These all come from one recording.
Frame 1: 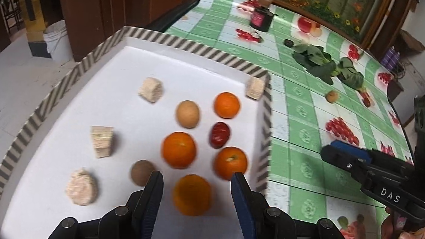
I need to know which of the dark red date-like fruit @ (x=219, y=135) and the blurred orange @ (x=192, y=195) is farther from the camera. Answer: the dark red date-like fruit
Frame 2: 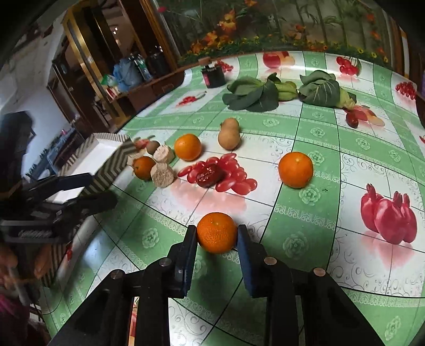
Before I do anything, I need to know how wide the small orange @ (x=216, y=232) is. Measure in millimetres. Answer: approximately 28 mm
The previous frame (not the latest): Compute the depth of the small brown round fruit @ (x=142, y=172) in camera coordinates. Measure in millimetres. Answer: approximately 143 mm
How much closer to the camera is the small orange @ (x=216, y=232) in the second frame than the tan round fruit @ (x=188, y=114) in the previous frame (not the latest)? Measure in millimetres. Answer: 78 mm
